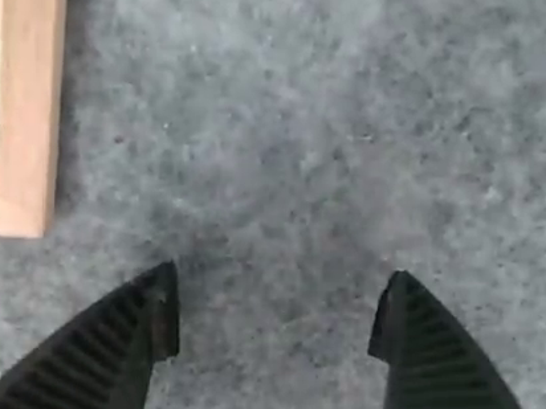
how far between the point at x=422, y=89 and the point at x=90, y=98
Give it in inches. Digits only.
2.6
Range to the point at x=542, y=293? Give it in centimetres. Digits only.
14.0
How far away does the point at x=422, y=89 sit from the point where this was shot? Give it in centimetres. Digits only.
12.5
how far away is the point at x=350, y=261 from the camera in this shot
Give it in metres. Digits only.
0.130
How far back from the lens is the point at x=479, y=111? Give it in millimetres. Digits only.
128
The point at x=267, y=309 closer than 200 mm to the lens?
Yes
